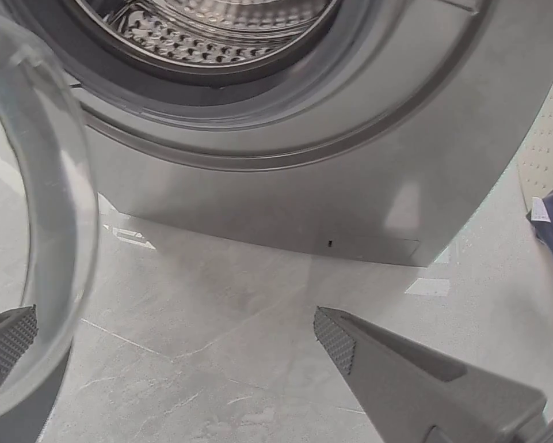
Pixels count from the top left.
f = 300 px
Which would the camera see as farther away: the point at (301, 206) or the point at (159, 199)? Reply in plain English.
=> That's the point at (159, 199).
How far is the point at (397, 106) from me, looking through this camera? A rough figure will do. Reply in plain English.
=> Estimated at 23cm.
Depth to the point at (108, 368), please. A rough figure will do. Reply in plain English.
=> About 46cm from the camera.
Out of the point at (106, 237) and the point at (380, 4), which one is the farther away? Reply in plain English.
=> I think the point at (106, 237).
From this vantage point, how far off is the point at (355, 157)? A rough figure will do. Reply in plain English.
=> The depth is 29cm.
Tell me how far it is between the point at (380, 4) and the point at (397, 106). A rough figure will do. Reply in plain English.
=> 8cm
